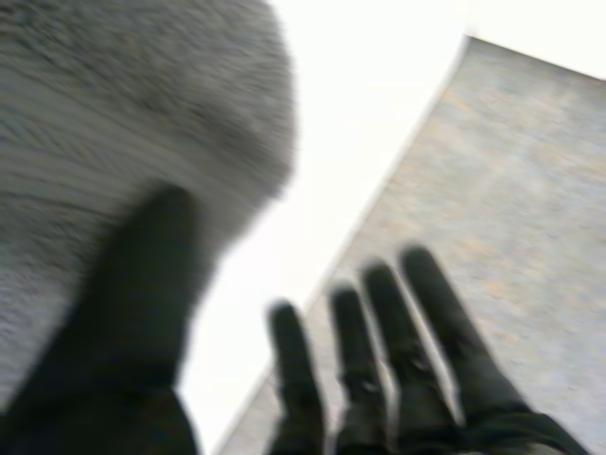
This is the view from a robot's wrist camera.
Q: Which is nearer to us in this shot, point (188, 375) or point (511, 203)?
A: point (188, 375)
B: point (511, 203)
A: A
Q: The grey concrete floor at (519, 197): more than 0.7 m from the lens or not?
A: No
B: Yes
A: A
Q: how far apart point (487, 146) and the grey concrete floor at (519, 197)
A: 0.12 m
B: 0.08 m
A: B
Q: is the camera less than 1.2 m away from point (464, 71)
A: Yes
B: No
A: A
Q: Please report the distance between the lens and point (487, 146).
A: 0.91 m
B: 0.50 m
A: B
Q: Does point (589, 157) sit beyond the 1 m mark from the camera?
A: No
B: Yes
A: A
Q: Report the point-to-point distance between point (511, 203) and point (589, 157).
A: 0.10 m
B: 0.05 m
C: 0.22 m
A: A
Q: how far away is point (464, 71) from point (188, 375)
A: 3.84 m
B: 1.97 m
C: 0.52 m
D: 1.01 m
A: C
